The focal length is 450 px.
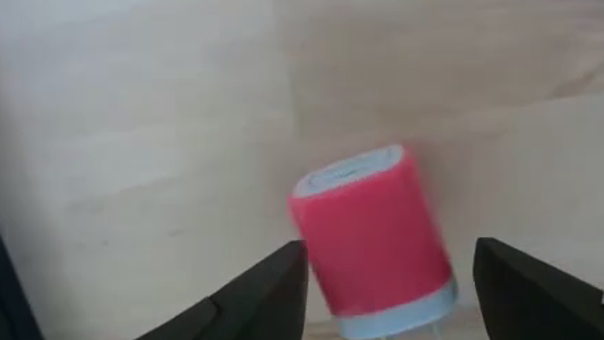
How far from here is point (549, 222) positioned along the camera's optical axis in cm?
11.0

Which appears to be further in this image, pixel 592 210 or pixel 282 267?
pixel 592 210

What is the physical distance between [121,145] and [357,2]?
0.229 feet

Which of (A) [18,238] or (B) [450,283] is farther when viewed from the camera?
(A) [18,238]

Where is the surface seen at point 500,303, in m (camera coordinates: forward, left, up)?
(0.087, -0.040, -0.027)

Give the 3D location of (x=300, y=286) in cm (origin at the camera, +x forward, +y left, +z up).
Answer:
(9.2, 0.0, -2.4)

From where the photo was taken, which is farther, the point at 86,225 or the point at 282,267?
the point at 86,225

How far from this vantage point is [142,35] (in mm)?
115

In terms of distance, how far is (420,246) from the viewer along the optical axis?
95 mm

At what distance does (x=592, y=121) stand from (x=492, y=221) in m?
0.04

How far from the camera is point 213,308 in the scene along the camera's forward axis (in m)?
0.07

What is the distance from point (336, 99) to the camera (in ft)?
0.36

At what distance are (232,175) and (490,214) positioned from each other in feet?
0.22

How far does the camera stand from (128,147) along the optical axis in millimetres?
122

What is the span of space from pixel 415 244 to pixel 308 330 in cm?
5.0

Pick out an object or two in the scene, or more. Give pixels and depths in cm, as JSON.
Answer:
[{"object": "red charger", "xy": [374, 239], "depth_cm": 9.6}]

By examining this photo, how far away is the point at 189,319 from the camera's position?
0.221 ft

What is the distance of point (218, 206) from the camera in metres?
0.12
